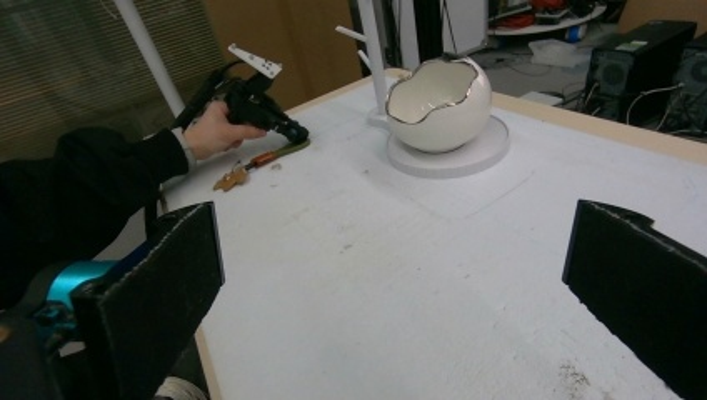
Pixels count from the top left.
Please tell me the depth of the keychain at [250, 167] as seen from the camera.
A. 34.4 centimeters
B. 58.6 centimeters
B
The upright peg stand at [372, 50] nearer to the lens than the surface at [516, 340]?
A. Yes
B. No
B
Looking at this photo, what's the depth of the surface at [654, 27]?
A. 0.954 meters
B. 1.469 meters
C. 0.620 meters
B
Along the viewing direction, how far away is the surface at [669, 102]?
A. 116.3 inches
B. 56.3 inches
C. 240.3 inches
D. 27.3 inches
B
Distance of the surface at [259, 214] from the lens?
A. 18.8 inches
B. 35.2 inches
A
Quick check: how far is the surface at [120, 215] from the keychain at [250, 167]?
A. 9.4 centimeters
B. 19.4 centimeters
B
